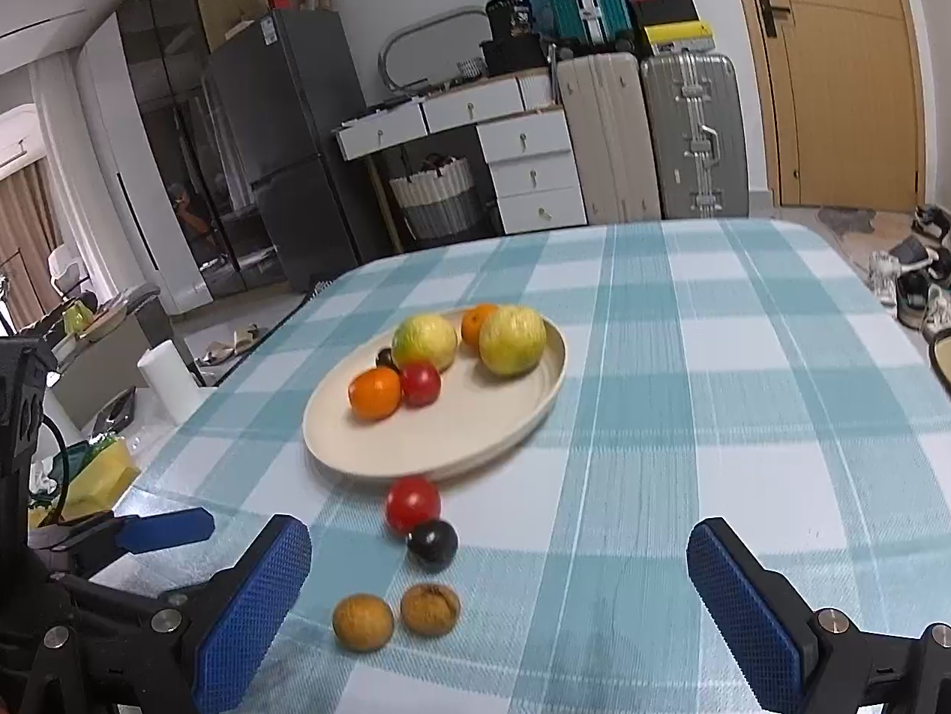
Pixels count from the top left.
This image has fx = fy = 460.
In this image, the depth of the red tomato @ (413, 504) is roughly 22.6 cm.
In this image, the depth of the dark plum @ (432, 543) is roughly 20.7 cm.
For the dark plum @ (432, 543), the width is 2.3 cm.
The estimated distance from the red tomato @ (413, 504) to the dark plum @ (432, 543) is 2.6 cm.
